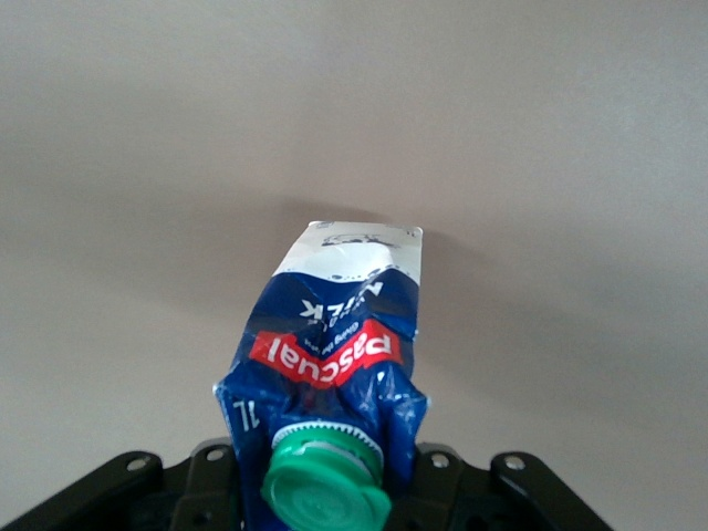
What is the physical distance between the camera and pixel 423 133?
0.290 meters

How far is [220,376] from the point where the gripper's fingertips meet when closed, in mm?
247

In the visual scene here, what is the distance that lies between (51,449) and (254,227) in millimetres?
340

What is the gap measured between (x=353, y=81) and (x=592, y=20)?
150 mm

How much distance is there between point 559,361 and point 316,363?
0.284 metres

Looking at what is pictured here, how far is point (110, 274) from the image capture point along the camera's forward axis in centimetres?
35.6

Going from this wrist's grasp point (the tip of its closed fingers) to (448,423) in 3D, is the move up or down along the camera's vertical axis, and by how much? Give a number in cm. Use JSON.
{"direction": "down", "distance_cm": 7.7}

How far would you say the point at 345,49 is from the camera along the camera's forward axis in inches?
10.90

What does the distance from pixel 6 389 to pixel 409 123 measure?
1.487 ft

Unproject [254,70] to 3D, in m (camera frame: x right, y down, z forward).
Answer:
(-0.069, -0.133, 0.287)

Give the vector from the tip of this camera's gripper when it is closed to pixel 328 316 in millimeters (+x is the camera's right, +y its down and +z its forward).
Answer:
(2, -44, -25)

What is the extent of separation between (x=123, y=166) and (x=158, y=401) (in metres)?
0.216

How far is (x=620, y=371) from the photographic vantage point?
339mm

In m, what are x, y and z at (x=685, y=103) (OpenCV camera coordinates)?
(0.208, -0.104, 0.268)

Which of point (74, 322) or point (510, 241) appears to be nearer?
point (510, 241)

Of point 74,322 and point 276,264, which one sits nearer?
point 276,264

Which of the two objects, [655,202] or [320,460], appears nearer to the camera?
[320,460]

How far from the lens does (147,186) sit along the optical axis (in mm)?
324

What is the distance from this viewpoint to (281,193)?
0.315m

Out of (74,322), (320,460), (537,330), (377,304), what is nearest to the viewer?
(320,460)

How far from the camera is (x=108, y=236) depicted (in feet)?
1.124

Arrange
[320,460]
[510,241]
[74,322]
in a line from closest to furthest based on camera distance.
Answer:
[320,460] → [510,241] → [74,322]

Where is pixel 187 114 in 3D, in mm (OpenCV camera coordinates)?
(-120, -108, 302)

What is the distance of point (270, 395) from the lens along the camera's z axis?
10.6cm

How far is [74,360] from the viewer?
39.2cm

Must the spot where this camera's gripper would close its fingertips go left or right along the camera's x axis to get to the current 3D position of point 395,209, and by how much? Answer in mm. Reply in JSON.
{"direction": "right", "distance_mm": 39}
